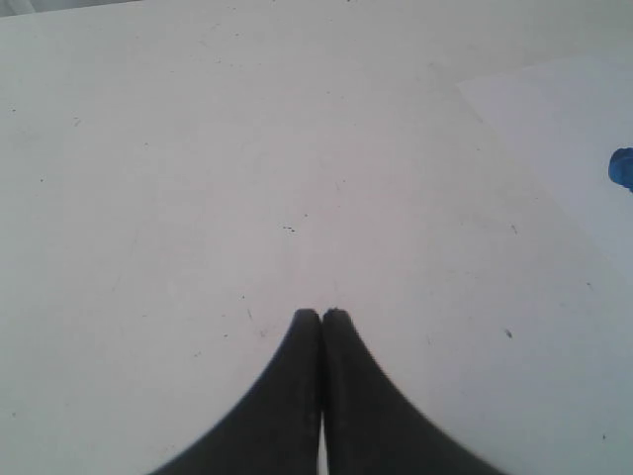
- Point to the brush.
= brush not found
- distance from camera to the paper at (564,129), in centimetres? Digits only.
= 34.6
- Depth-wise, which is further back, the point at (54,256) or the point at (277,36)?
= point at (277,36)
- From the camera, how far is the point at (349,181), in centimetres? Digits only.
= 32.1
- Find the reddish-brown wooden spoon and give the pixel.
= not in view
